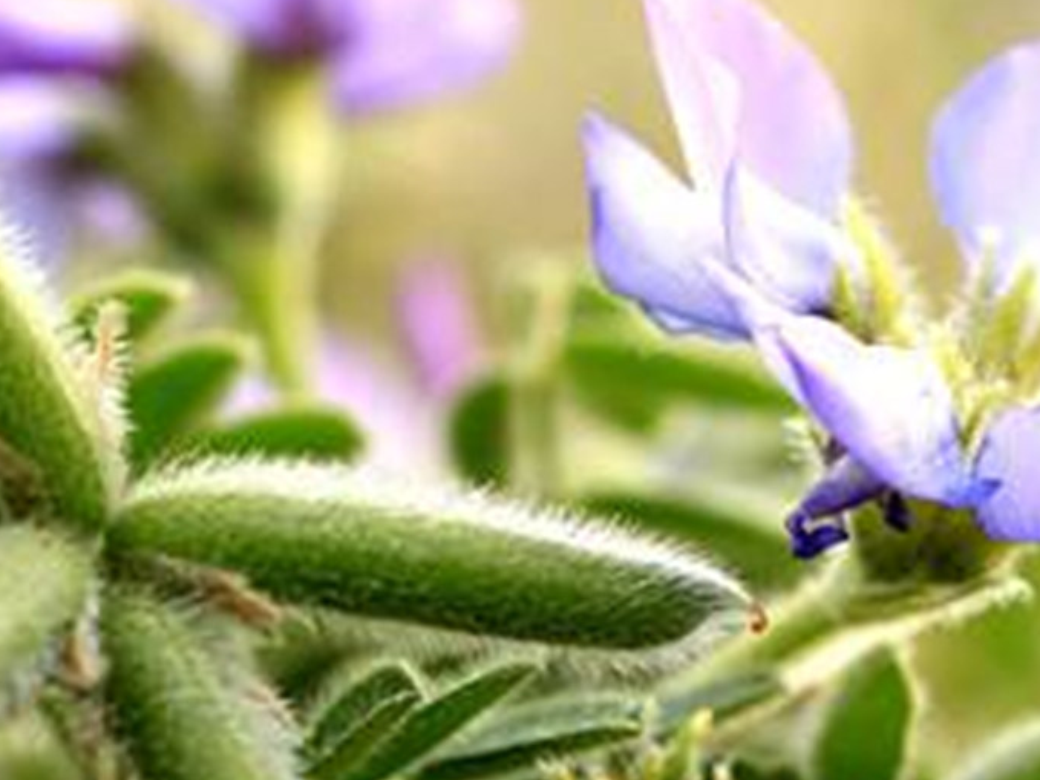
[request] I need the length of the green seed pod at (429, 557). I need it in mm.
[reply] Around 17 millimetres.
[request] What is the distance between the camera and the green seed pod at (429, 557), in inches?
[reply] Around 6.9 inches.
